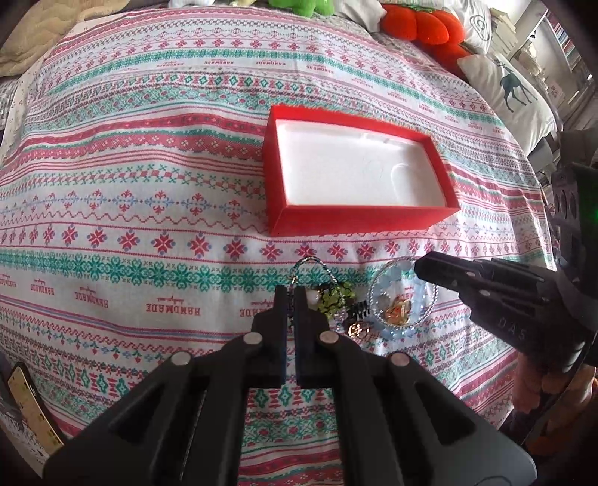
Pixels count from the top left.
Operator: Report the depth value at the spot at pixel 288,228.
Robot: Around 17 cm.
Operator: Depth estimate for the spot at pixel 344,202, please.
Robot: It's roughly 17 cm from the lens.
Operator: Depth of the spot at pixel 189,79 minus depth of the spot at pixel 217,369?
Robot: I'd say 14 cm.
Operator: Find the depth of the spot at pixel 253,209.
Robot: About 19 cm from the camera.
Operator: Distance of the spot at pixel 119,179 from the lens?
Robot: 15 cm or so.
Operator: At what distance from the camera does the spot at pixel 214,161 appear?
Robot: It's about 19 cm away.
